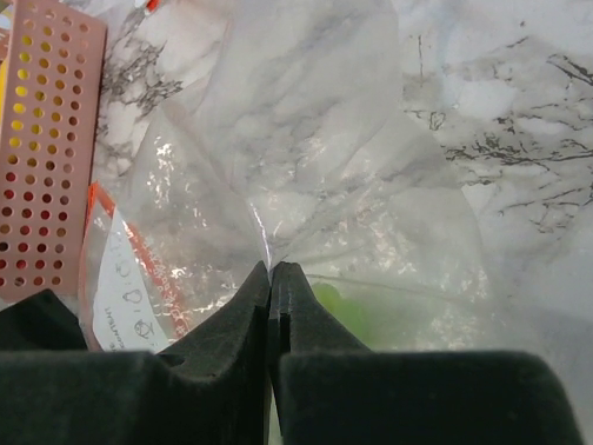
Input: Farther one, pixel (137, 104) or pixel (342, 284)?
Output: pixel (137, 104)
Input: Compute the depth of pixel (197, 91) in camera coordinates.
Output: about 32.8 cm
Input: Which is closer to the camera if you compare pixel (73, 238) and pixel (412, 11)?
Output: pixel (412, 11)
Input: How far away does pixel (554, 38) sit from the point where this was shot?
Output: about 17.9 cm
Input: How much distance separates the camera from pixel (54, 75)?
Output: about 41.0 cm
